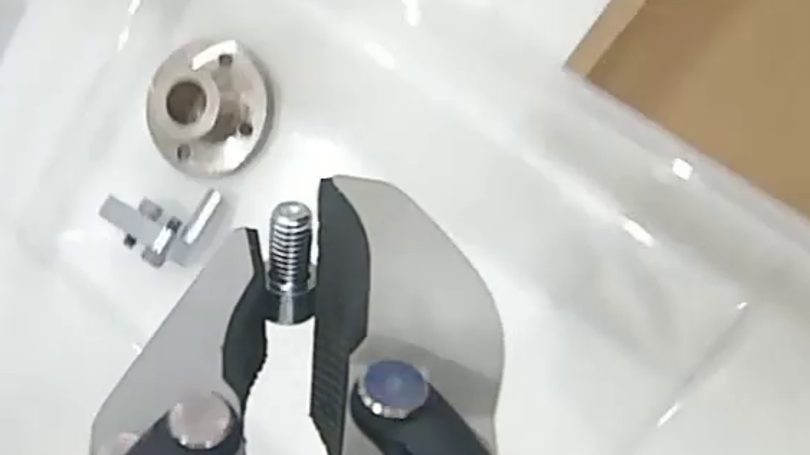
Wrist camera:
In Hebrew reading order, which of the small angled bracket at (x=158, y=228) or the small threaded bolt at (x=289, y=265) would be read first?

the small threaded bolt

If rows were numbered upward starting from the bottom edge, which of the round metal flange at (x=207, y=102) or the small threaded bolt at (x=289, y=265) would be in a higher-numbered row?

the round metal flange

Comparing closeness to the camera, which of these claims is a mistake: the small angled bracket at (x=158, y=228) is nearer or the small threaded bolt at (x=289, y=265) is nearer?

the small angled bracket is nearer

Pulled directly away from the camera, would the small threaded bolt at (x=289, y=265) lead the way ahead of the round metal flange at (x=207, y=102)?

no

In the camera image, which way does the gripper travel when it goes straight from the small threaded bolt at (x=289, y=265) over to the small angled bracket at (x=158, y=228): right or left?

left

